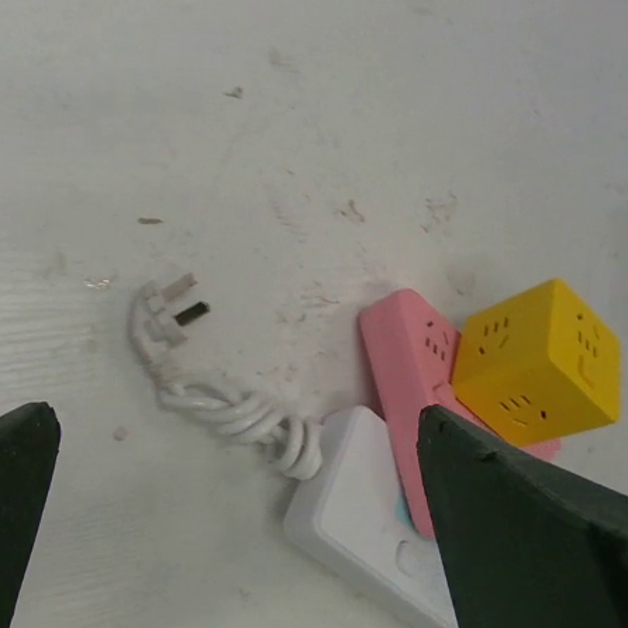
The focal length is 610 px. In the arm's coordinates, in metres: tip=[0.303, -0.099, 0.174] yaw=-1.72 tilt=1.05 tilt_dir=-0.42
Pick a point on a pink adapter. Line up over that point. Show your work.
Pink adapter: pixel (410, 337)
Going straight down, the gripper lands at: (104, 412)
Error right in the picture ≈ 0.153 m
Error up in the picture ≈ 0.041 m
Picture right, in the arm's axes = (cos(yaw), sin(yaw)) = (cos(-1.72), sin(-1.72)) = (-0.149, -0.989)
Picture up, in the arm's axes = (-sin(yaw), cos(yaw)) = (0.989, -0.149)
Move = error right × picture right + error up × picture up = 0.153 × (-0.149, -0.989) + 0.041 × (0.989, -0.149) = (0.018, -0.157) m
Target = tip + move = (0.303, -0.099) + (0.018, -0.157) = (0.321, -0.256) m
Length of the move = √(0.018² + (-0.157)²) = 0.158 m
Lined up before the move (within 0.02 m)? 0.158 ≥ 0.02, so no
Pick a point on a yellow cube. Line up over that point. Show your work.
Yellow cube: pixel (534, 380)
Going straight down, the gripper lands at: (104, 412)
Error right in the picture ≈ 0.190 m
Error up in the picture ≈ 0.016 m
Picture right, in the arm's axes = (cos(yaw), sin(yaw)) = (cos(-1.72), sin(-1.72)) = (-0.149, -0.989)
Picture up, in the arm's axes = (-sin(yaw), cos(yaw)) = (0.989, -0.149)
Move = error right × picture right + error up × picture up = 0.190 × (-0.149, -0.989) + 0.016 × (0.989, -0.149) = (-0.012, -0.190) m
Target = tip + move = (0.303, -0.099) + (-0.012, -0.190) = (0.291, -0.289) m
Length of the move = √((-0.012)² + (-0.190)²) = 0.190 m
Lined up before the move (within 0.02 m)? 0.190 ≥ 0.02, so no
